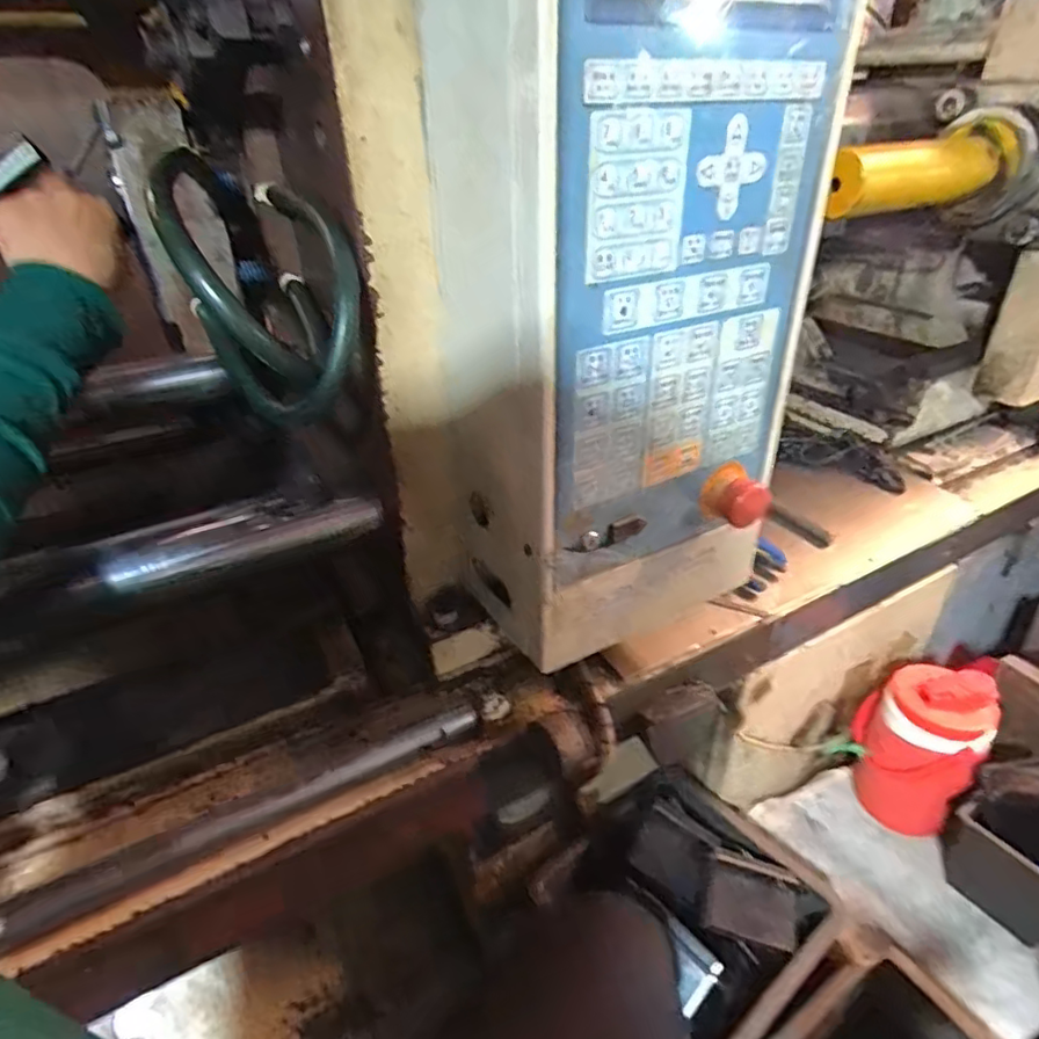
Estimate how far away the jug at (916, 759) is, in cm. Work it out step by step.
Opposite edges: (922, 663), (922, 838)
True size: about 22.3 cm
Size in the image = 838 - 663 = 175 px
Focal length: about 660 px
Depth = focal length * true size / size in the image = 660 * 22.3 / 175 = 84.1 cm
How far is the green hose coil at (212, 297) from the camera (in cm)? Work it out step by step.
Opposite edges: (180, 147), (318, 419)
True size: about 19.5 cm
Size in the image = sqrt((318 - 180)^2 + (419 - 147)^2) = 305 px
Depth = focal length * true size / size in the image = 660 * 19.5 / 305 = 42.2 cm
